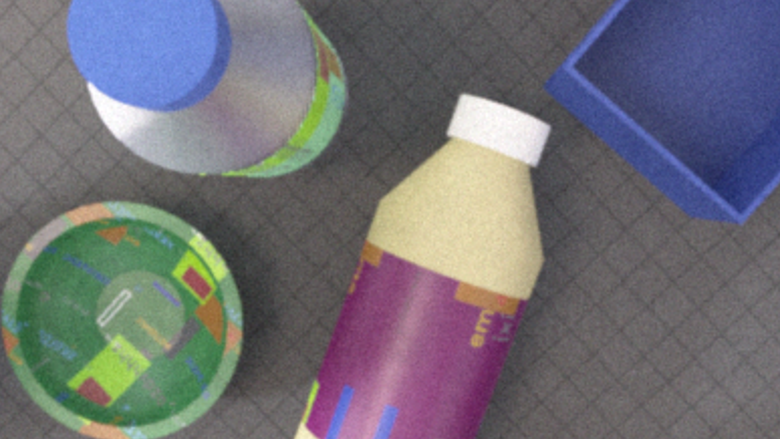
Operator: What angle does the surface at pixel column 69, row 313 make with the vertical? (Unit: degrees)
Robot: 57
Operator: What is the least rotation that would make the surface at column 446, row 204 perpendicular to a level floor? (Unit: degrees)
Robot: 55
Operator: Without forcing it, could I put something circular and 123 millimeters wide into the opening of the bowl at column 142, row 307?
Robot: No
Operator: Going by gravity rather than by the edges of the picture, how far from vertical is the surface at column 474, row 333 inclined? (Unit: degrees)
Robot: 61
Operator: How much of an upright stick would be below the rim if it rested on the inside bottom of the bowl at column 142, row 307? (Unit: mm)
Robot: 20
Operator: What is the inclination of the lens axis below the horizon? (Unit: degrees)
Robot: 86
